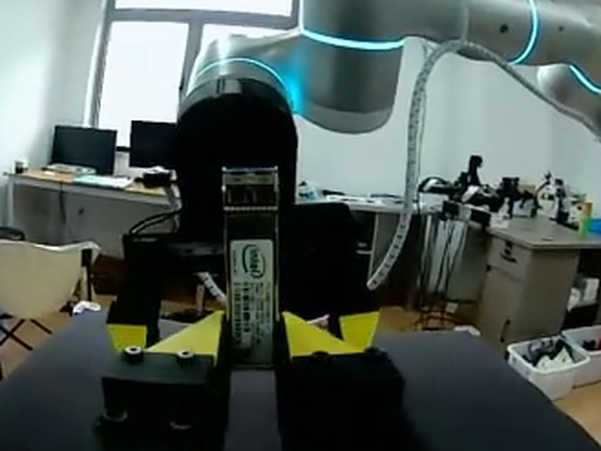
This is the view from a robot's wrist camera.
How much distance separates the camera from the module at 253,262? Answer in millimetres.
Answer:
Approximately 102 millimetres
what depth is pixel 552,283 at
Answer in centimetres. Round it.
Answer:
Approximately 166 centimetres
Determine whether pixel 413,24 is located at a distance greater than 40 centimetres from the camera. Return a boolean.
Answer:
False
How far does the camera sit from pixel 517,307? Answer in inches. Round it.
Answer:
Approximately 66 inches
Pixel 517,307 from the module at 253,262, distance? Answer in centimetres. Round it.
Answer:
Approximately 196 centimetres
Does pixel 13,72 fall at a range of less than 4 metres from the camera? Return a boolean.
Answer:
True
